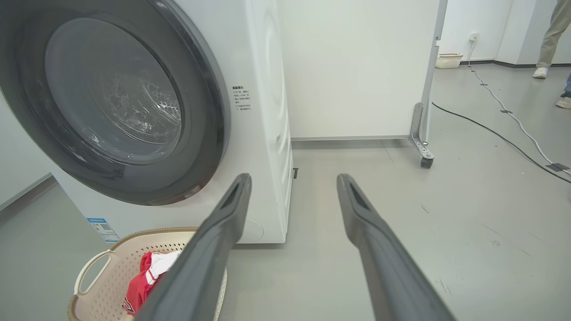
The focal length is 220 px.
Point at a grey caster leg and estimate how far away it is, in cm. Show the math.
Position in the image: (419, 144)
Opposite edges: (414, 111), (425, 167)
Span in pixels = √((425 − 414)² + (167 − 111)²) = 57 px
True span ≈ 24.1 cm
Distance from the camera = focal length × true span ÷ span in pixels = 220 × 24.1 ÷ 57 = 93.0 cm
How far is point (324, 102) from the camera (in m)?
0.942
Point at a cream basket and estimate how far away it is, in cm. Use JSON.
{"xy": [96, 303], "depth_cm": 43.1}
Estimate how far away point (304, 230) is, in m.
0.667
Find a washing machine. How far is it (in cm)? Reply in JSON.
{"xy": [141, 80], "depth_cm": 42.0}
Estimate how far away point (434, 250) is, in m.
0.563
